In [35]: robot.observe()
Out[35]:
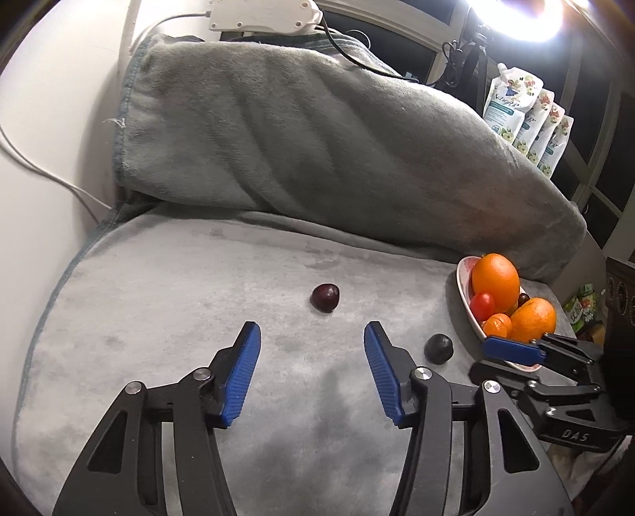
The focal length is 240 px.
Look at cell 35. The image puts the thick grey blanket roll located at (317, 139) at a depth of 20.5 cm.
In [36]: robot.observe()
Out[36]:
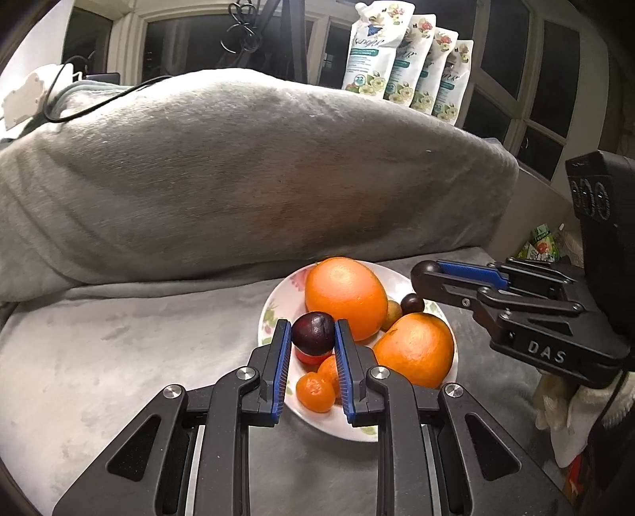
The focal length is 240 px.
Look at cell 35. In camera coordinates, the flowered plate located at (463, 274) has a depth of 25.9 cm.
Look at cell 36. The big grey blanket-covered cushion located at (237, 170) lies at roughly 16.8 cm from the camera.
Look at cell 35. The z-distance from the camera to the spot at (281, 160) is 22.3 cm.
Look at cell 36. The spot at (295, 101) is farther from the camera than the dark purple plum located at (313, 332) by 4.3 cm.
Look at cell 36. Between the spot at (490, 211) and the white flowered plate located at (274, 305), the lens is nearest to the white flowered plate located at (274, 305).
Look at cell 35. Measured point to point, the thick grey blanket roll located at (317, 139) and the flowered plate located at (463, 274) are 22.7 cm apart.
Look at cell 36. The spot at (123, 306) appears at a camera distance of 19.6 cm.
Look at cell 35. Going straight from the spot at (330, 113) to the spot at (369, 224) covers 13.4 cm.
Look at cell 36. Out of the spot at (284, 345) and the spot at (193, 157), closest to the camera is the spot at (284, 345).
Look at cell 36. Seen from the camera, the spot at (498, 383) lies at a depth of 18.7 cm.
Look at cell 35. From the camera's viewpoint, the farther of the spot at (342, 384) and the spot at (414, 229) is the spot at (414, 229).
